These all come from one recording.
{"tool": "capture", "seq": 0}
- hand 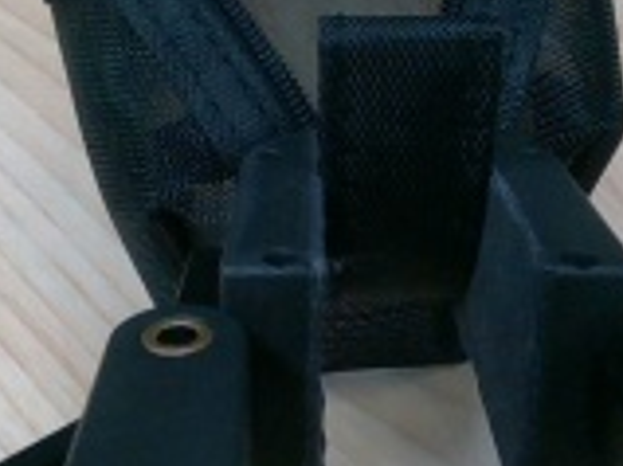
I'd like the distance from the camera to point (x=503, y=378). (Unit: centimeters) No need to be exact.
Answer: 9
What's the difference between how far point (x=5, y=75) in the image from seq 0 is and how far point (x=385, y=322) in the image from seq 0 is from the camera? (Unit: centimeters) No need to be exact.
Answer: 7
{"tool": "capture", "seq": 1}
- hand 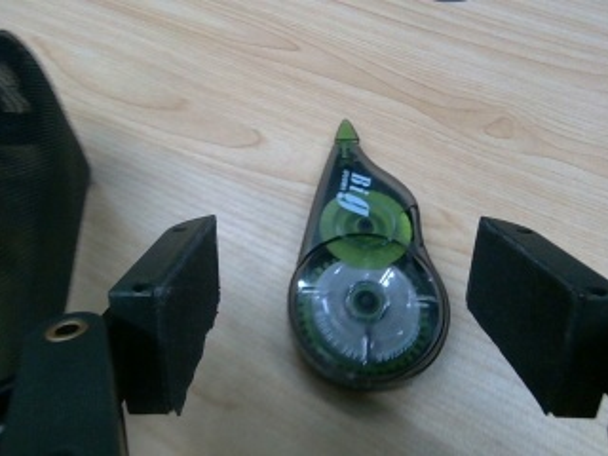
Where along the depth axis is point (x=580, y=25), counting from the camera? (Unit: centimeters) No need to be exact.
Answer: 22
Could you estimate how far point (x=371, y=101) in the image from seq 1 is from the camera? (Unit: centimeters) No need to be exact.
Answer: 19
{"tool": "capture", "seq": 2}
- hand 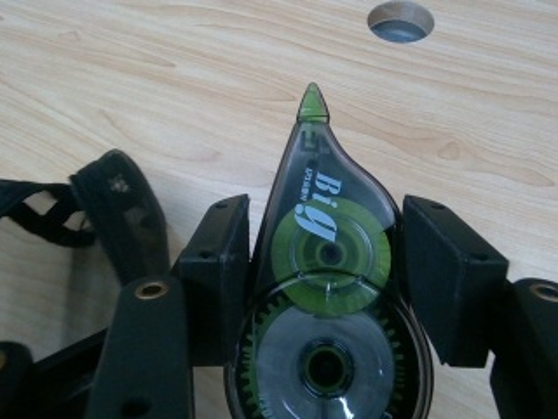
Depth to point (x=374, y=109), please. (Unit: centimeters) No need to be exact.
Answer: 25
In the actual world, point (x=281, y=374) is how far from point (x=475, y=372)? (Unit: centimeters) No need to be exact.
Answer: 13
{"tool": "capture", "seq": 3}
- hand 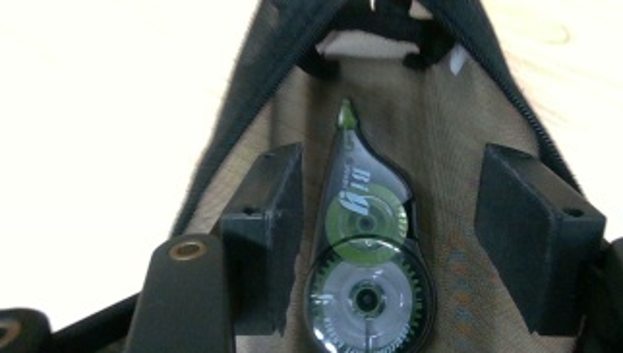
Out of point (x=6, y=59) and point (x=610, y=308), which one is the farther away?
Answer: point (x=6, y=59)
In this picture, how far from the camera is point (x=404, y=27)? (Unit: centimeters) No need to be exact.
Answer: 16
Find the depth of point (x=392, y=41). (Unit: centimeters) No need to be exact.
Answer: 17
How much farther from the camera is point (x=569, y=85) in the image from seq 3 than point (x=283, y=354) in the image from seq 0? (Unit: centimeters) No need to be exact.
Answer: 10
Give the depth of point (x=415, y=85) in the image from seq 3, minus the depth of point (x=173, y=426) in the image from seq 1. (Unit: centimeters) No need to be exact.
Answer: 6
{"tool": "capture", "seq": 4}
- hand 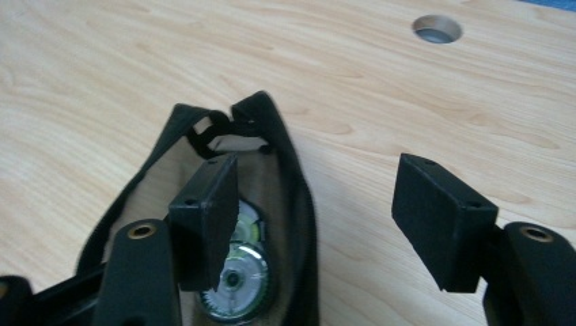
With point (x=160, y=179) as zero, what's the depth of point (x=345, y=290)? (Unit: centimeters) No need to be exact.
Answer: -5
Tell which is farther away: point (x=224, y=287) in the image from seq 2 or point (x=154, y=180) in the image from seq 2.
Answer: point (x=154, y=180) in the image from seq 2
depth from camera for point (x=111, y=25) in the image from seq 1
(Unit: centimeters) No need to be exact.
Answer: 22
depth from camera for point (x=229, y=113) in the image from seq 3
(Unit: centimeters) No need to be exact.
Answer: 11
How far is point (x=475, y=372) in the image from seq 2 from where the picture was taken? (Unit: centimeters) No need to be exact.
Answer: 17
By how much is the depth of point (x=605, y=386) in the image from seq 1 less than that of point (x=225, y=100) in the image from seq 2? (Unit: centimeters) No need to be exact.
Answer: 19
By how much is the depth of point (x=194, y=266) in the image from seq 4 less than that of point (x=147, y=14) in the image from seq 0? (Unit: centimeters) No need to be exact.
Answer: 2
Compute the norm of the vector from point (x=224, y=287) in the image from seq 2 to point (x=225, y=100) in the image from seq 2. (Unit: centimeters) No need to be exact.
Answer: 21
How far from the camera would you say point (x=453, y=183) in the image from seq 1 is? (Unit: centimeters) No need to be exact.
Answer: 17
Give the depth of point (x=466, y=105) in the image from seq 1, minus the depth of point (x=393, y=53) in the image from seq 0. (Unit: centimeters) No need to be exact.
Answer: 11
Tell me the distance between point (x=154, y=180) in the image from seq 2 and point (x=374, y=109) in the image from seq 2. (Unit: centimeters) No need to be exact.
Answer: 15
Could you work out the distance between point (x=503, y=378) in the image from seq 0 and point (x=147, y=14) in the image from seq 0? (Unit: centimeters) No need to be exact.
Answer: 6
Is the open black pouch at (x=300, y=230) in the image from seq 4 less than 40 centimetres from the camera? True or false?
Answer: True
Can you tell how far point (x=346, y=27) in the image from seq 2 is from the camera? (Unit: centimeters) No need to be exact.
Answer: 29
